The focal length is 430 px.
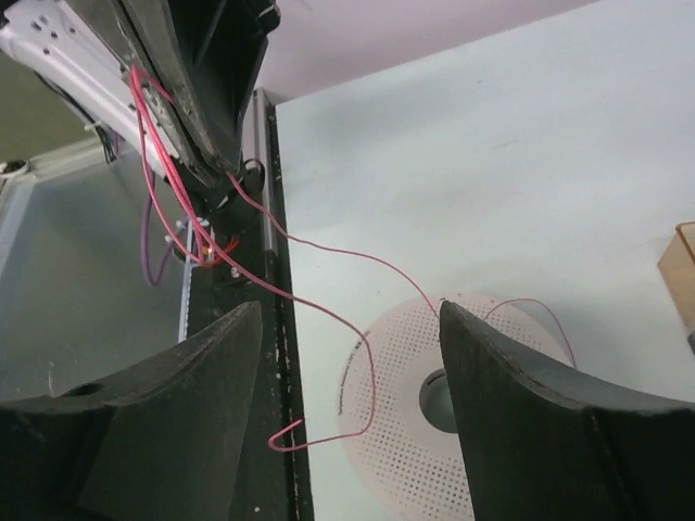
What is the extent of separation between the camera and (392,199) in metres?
0.566

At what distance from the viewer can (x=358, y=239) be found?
0.545m

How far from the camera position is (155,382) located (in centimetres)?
8.0

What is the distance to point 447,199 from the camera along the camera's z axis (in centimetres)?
54.3

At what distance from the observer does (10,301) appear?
646mm

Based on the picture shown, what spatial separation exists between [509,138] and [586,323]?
0.901ft

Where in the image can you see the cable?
(374, 381)

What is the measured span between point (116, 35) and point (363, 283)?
396 millimetres

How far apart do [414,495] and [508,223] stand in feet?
1.052

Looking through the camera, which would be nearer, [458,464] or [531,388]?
[531,388]

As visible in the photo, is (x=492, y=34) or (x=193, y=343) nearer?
(x=193, y=343)

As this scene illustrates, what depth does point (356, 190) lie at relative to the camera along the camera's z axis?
590mm

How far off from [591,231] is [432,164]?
8.49 inches

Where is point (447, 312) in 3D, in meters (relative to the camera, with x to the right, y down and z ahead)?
(0.031, 0.016, 0.139)

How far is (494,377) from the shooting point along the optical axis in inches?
3.62

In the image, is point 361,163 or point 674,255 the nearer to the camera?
point 674,255

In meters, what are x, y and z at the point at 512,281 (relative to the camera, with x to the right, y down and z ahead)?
(0.175, 0.020, 0.464)

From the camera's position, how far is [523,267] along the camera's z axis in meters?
0.469

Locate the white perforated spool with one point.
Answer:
(399,441)
